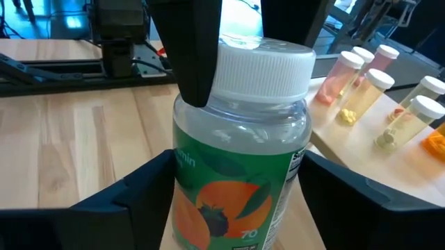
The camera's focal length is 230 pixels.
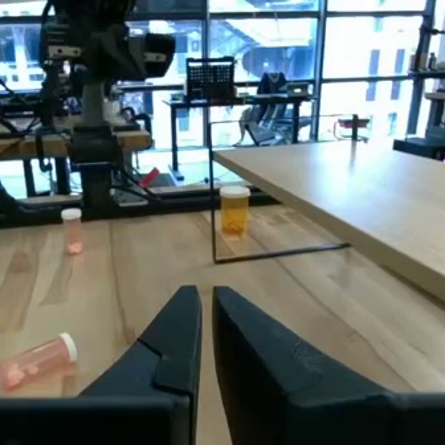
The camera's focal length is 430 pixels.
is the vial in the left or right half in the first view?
right
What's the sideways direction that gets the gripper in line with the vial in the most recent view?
left
